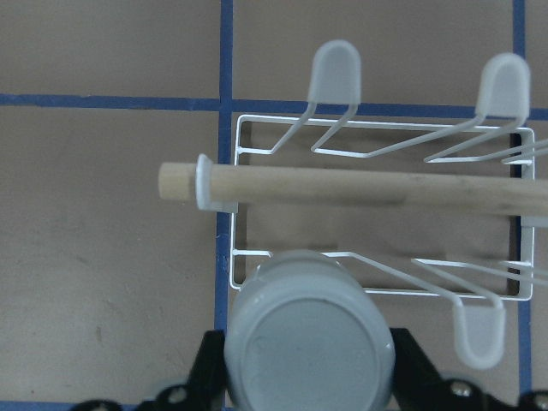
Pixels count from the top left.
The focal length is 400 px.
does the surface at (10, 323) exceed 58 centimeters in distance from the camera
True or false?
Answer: False.
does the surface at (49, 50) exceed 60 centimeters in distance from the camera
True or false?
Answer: False.
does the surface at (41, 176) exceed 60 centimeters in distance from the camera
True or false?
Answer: False.
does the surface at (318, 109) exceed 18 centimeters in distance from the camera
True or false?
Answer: True.
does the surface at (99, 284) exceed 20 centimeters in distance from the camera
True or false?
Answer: True.
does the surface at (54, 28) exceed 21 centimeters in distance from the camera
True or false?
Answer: True.
